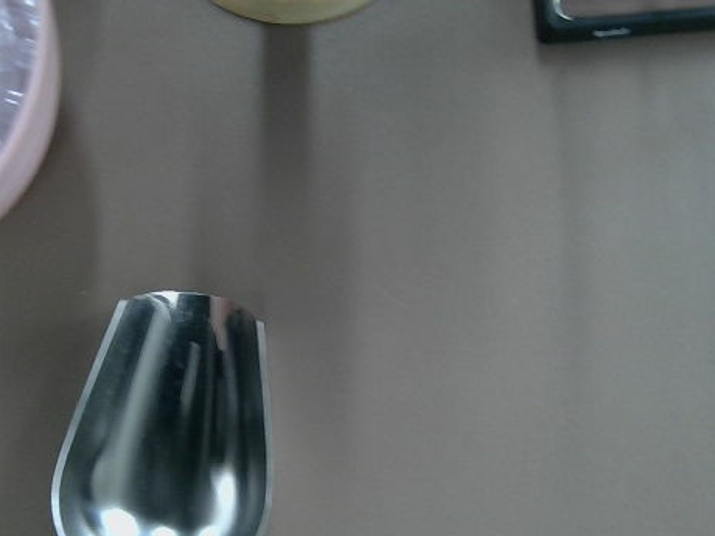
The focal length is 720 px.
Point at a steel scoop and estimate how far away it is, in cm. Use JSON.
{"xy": [159, 493], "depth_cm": 32.6}
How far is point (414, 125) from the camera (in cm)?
36.6
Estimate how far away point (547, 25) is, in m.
0.36
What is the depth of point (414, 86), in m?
0.37
